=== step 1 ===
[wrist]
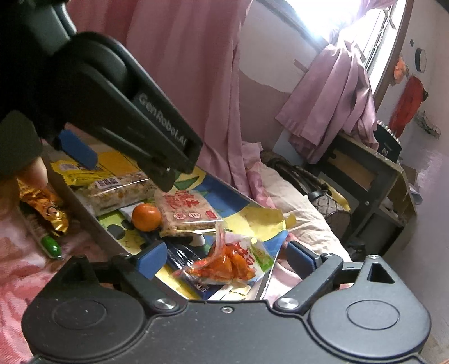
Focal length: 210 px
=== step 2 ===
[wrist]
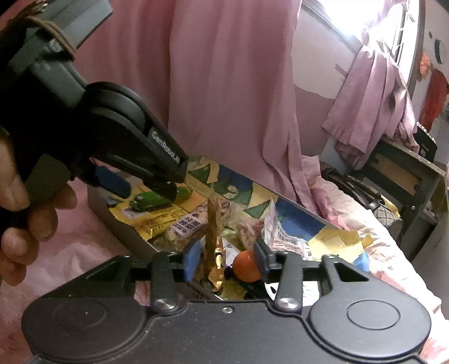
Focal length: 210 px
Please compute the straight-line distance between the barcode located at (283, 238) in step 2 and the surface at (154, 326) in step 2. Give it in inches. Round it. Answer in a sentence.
The straight-line distance between the barcode located at (283, 238) in step 2 and the surface at (154, 326) in step 2 is 10 in.
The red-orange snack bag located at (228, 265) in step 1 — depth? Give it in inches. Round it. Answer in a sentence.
From the lens, the red-orange snack bag located at (228, 265) in step 1 is about 8 in away.
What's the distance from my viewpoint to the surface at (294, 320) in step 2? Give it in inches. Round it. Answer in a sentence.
Measured from the camera, the surface at (294, 320) in step 2 is 2 in away.
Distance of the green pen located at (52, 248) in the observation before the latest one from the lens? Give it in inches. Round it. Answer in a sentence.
The green pen located at (52, 248) in the observation before the latest one has a depth from the camera of 6 in.
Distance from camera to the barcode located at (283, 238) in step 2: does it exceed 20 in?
no
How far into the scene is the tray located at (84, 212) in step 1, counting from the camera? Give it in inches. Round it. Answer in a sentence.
Measured from the camera, the tray located at (84, 212) in step 1 is 7 in away.
